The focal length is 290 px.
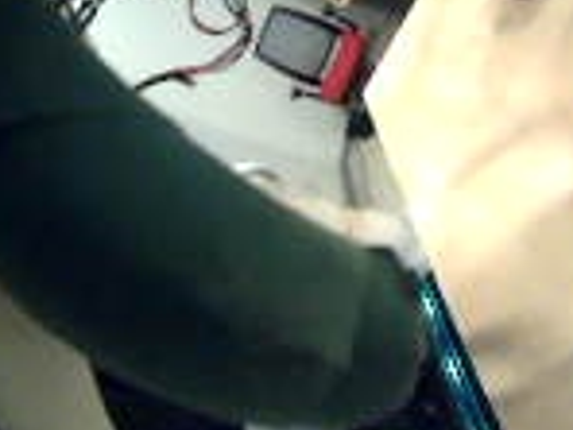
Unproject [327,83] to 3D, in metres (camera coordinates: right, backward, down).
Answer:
(0.236, -1.745, -0.825)

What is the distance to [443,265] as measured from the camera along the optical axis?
0.383 meters

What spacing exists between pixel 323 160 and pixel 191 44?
1.364 m

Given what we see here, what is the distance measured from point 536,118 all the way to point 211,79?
7.251 ft

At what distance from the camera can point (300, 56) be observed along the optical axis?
71.83 inches

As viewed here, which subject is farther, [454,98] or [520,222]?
[454,98]

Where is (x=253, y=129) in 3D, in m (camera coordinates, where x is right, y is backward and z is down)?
(-0.261, -2.188, -0.609)

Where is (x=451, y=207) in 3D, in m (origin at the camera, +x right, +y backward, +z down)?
(0.221, -0.374, 0.004)

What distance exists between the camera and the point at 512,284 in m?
0.273

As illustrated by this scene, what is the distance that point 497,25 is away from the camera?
0.277m

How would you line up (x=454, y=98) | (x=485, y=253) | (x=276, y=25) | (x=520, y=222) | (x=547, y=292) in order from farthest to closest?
(x=276, y=25), (x=454, y=98), (x=485, y=253), (x=520, y=222), (x=547, y=292)

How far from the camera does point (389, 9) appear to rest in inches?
75.50

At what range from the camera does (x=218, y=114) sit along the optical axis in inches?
83.14

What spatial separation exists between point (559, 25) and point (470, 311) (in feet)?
1.224

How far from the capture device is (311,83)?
192.8 centimetres

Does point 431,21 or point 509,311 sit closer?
point 509,311

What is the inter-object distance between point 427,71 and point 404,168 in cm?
19.1

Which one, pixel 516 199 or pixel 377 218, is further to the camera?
pixel 377 218

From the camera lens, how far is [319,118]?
7.661 ft

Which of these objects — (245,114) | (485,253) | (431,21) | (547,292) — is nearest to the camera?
(547,292)

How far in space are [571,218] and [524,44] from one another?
0.757 feet

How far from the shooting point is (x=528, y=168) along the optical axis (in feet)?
0.830

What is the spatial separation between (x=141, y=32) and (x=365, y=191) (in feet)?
6.583
